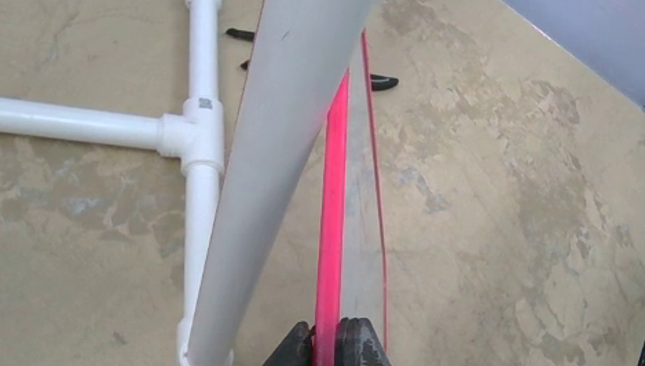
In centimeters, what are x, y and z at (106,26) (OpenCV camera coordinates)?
(-19.0, -13.7, 55.2)

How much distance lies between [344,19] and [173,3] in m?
0.475

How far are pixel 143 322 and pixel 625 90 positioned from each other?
2.350 ft

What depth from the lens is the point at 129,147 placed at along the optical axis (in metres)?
0.489

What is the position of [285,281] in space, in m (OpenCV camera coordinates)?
(-0.029, 0.079, 0.468)

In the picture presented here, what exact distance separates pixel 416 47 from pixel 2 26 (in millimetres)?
402

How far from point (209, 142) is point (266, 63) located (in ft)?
1.029

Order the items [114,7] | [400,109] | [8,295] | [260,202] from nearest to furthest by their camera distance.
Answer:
[260,202]
[8,295]
[114,7]
[400,109]

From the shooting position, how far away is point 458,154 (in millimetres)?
603

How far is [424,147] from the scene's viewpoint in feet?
1.944

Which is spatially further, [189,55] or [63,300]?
[189,55]

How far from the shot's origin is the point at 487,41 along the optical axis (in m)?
0.722

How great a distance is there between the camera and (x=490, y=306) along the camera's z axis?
0.513 metres

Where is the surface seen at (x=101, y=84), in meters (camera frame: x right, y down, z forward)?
(-0.184, -0.081, 0.516)

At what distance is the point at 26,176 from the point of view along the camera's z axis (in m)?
0.451

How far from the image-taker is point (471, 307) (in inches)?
19.92

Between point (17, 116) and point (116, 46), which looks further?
point (116, 46)

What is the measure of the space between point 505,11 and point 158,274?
0.565m

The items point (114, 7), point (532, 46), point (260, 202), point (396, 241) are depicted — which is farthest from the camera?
point (532, 46)

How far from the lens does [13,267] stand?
16.21 inches

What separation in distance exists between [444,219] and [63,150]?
329 mm

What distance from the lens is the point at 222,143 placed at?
48.9 cm

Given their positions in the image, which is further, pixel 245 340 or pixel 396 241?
pixel 396 241
